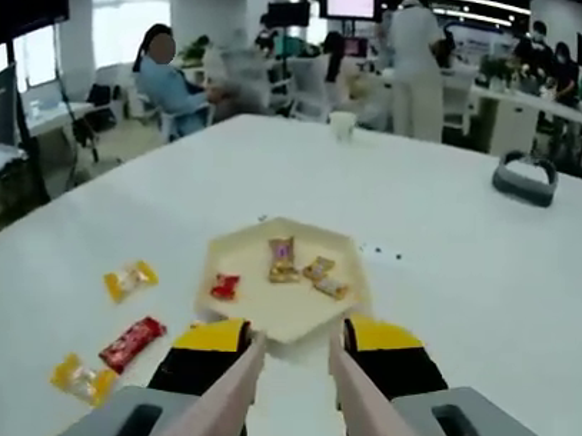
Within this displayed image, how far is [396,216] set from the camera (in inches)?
20.47

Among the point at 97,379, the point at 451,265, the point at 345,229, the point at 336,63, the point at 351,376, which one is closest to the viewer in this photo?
the point at 351,376

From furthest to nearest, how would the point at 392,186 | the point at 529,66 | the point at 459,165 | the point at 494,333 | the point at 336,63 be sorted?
1. the point at 529,66
2. the point at 336,63
3. the point at 459,165
4. the point at 392,186
5. the point at 494,333

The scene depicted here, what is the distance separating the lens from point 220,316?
34.0 centimetres

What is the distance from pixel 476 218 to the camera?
0.500 m

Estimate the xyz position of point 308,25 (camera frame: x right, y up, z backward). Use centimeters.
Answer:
(20.3, 235.3, -316.7)

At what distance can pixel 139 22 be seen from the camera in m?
3.902

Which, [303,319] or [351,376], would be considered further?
[303,319]

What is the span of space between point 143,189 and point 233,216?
0.814ft

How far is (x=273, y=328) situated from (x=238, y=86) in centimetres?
204.9

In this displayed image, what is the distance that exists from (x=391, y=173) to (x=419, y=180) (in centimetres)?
6.9

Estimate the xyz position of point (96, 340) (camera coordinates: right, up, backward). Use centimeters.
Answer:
(-23.2, -15.6, -29.0)

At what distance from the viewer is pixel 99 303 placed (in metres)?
0.340

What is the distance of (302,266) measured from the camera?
41.1 centimetres

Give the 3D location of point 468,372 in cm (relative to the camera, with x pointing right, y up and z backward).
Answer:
(18.7, -17.4, -25.7)

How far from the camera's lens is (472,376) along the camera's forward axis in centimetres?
25.0

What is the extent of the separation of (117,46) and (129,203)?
192.82 inches

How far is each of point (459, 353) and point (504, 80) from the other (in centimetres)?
298.6

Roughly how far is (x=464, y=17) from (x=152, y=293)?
6713 mm

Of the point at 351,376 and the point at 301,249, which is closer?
the point at 351,376

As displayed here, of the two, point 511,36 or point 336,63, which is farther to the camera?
point 511,36

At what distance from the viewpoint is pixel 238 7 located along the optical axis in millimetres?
5325

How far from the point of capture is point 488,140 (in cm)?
219.0
